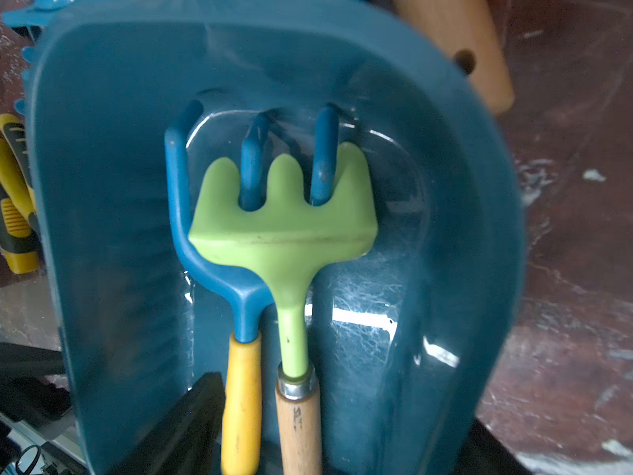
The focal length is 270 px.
depth reading for the wooden handle at (300,432): 13.6 cm
estimated depth of the spot at pixel (286,314): 11.9 cm
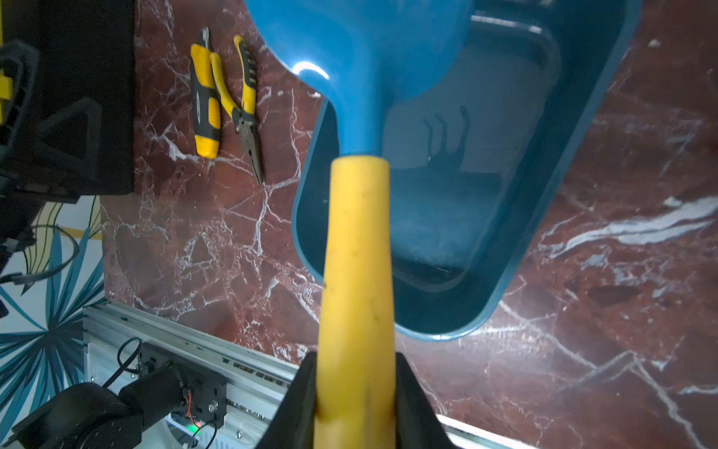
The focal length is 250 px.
depth reading for the spot at pixel (114,344): 47.9 cm
estimated depth of the rake at (356,253): 7.1 cm
